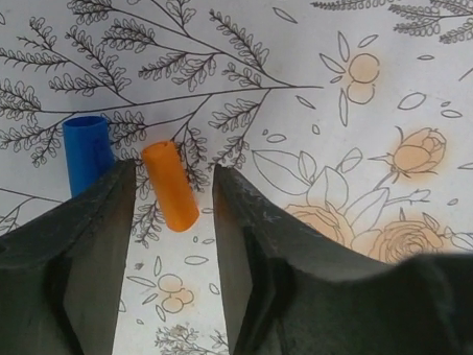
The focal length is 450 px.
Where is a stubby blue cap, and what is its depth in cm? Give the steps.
Location: (87, 141)
Opposite edges: (65, 158), (112, 152)
Size in pixels = √((112 − 65)² + (158 − 152)²) = 47 px
True size ≈ 1.5 cm
Distance = focal length × true size / size in pixels = 450 × 1.5 / 47 = 14.4 cm
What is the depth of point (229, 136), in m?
0.16
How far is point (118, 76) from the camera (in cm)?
15.3
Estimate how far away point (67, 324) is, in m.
0.07
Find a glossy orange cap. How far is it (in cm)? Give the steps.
Location: (160, 157)
Opposite edges: (155, 143), (186, 229)
Size in pixels = √((186 − 155)² + (229 − 143)²) = 91 px
True size ≈ 3.3 cm
Distance = focal length × true size / size in pixels = 450 × 3.3 / 91 = 16.3 cm
